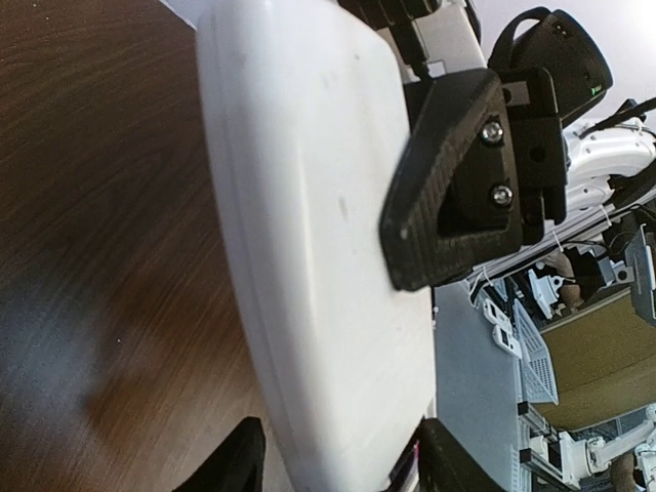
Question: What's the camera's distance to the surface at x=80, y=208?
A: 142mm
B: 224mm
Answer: B: 224mm

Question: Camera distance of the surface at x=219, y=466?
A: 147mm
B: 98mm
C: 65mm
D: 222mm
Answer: C: 65mm

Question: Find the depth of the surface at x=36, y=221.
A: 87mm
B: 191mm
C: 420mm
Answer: B: 191mm

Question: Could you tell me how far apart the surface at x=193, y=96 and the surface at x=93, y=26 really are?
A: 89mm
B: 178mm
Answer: B: 178mm

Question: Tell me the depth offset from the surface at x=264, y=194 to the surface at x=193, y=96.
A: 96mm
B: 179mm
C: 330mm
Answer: C: 330mm

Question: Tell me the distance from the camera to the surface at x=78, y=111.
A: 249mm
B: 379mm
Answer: A: 249mm

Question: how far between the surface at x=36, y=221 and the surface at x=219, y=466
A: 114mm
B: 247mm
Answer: B: 247mm

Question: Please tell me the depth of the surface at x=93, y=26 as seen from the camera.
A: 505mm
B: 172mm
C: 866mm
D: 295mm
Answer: D: 295mm

